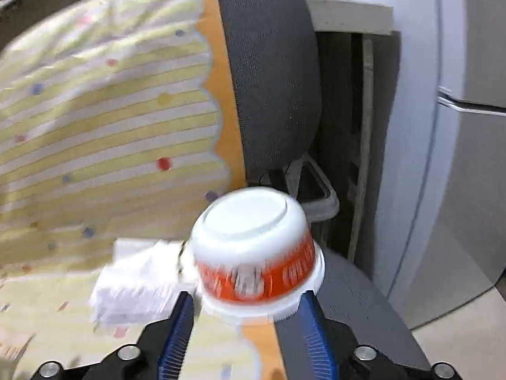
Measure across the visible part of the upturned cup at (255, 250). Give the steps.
Actual size ≈ 13.0 cm
Edges: (241, 189), (271, 318)
Size in the image = √((271 − 241)² + (318 − 189)²) = 132 px
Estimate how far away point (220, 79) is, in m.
0.256
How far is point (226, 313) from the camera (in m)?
0.253
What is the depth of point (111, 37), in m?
0.225
